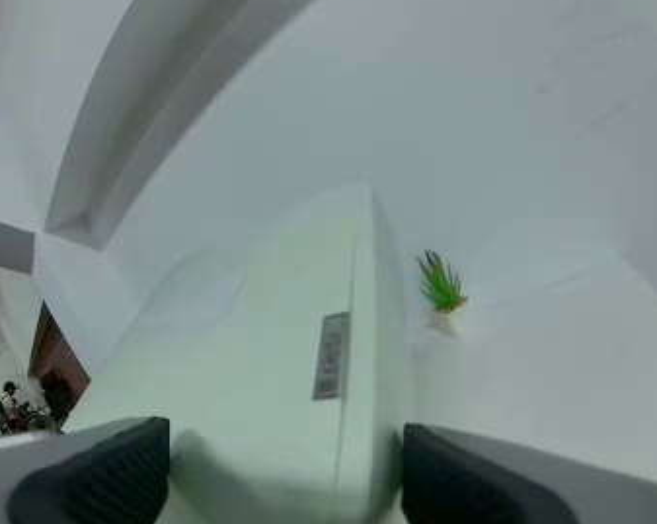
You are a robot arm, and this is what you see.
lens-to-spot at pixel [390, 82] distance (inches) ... 16
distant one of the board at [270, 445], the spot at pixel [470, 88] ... spot at pixel [470, 88]
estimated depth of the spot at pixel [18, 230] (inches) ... 27
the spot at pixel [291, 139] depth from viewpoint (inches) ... 20
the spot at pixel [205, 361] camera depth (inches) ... 5
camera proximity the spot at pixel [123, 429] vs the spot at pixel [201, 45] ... spot at pixel [123, 429]
